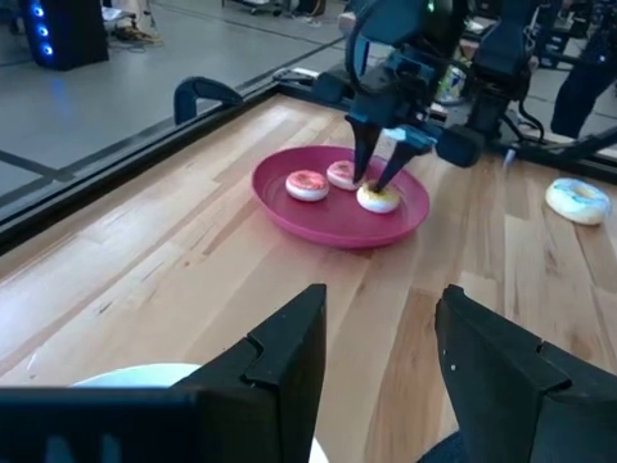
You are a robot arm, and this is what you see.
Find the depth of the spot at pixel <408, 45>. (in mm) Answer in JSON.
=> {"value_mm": 383}
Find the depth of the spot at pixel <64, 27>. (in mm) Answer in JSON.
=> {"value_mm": 3334}
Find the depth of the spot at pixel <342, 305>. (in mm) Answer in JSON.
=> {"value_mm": 350}
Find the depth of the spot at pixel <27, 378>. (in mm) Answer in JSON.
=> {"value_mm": 273}
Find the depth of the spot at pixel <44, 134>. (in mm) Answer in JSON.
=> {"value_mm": 2536}
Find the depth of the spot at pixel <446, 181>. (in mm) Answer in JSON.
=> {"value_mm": 560}
